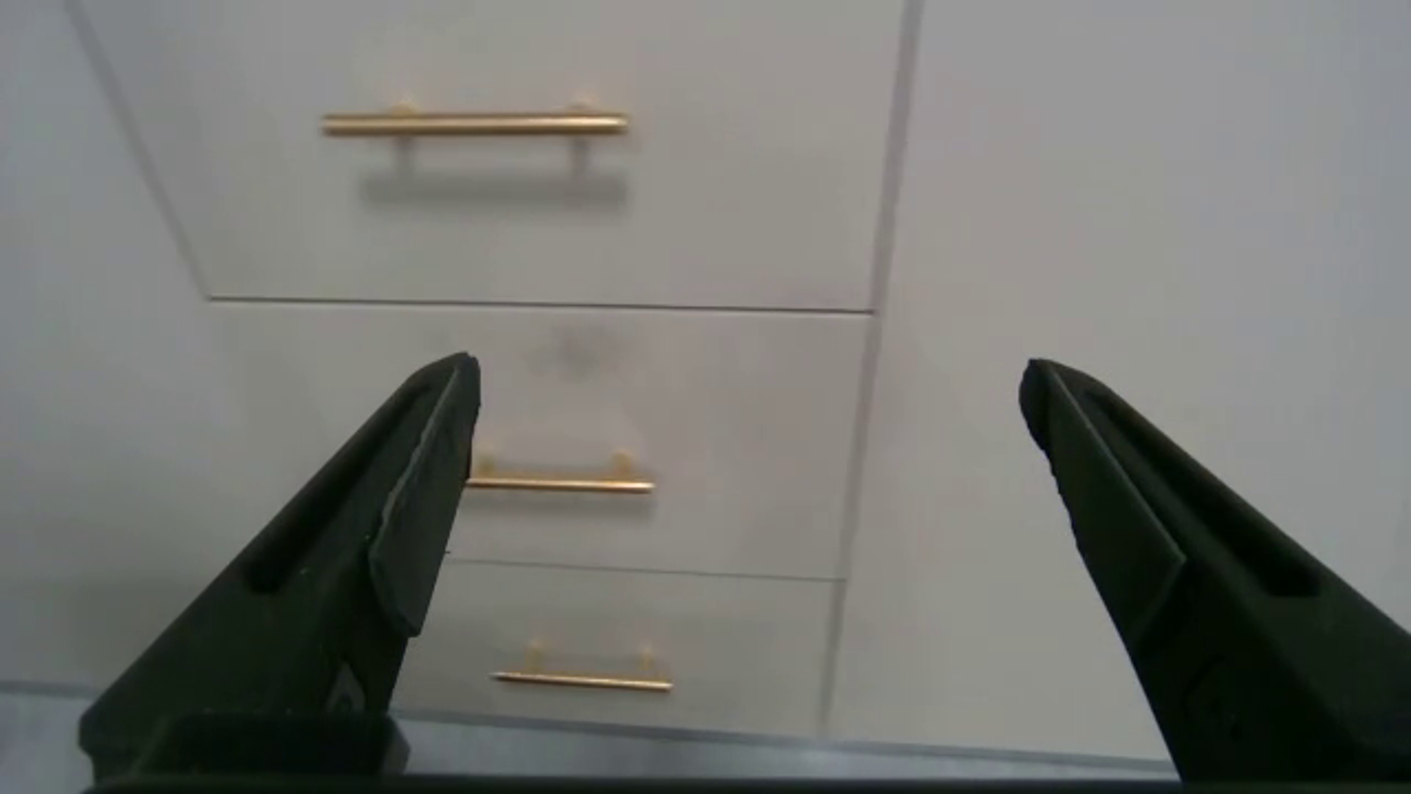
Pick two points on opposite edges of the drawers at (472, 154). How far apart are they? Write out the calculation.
Real size ≈ 37.5 cm
Endpoints: (153, 154), (882, 154)
Apparent size = 882 - 153 = 729 px
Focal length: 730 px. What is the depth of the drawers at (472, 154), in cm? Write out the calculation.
Depth = focal length · real size / apparent size = 730 · 37.5 / 729 = 37.6 cm
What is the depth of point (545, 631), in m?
0.608
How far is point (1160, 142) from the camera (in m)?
0.351
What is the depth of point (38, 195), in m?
0.394
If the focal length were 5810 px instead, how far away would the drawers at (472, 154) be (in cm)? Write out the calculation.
Depth = focal length · real size / apparent size = 5810 · 37.5 / 729 = 298.9 cm
